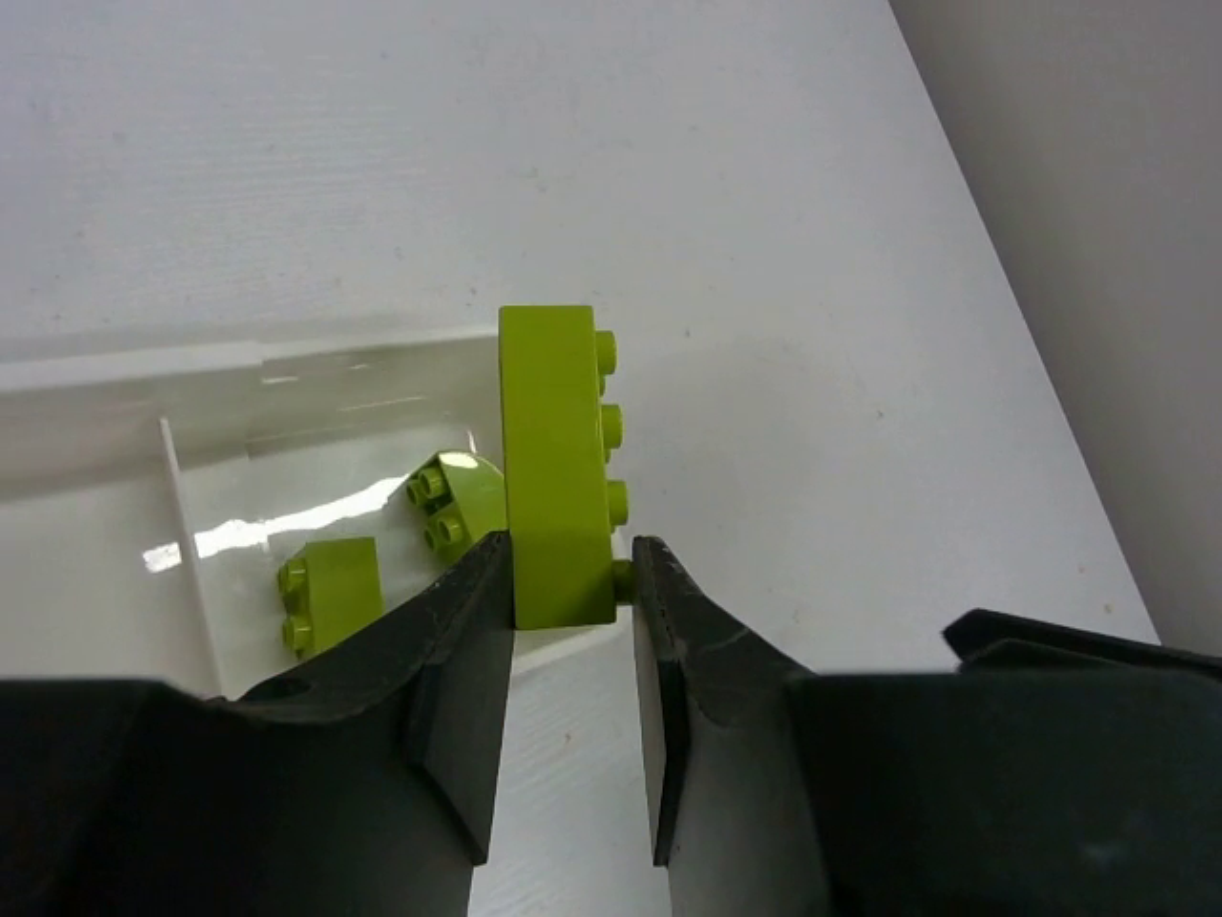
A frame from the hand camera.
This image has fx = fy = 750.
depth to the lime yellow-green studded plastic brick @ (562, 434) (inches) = 6
